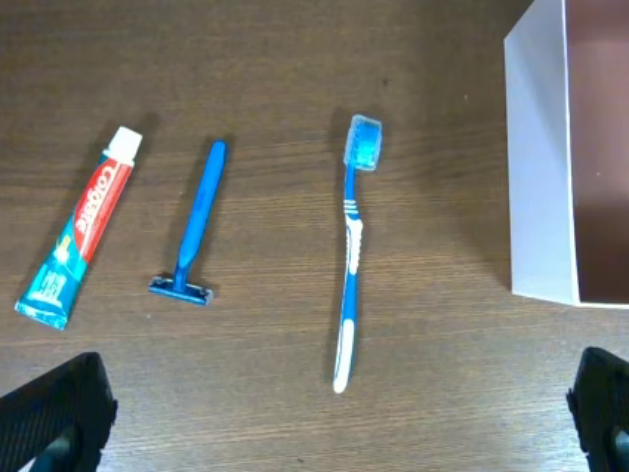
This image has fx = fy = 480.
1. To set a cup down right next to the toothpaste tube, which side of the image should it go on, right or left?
left
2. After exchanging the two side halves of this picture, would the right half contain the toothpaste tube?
yes
